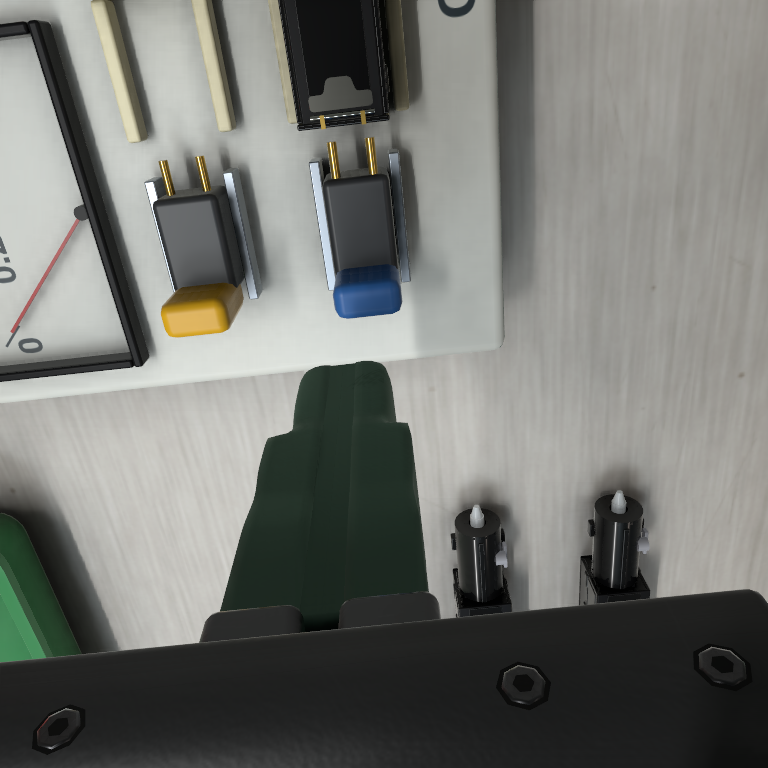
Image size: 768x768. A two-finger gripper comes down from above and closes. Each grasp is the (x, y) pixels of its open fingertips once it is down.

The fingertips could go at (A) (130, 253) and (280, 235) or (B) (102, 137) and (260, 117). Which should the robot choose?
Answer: A

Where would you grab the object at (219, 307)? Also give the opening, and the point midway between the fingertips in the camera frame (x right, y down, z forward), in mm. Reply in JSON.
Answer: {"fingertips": [[132, 243], [273, 225]], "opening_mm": 41, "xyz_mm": [-52, -43, 181]}

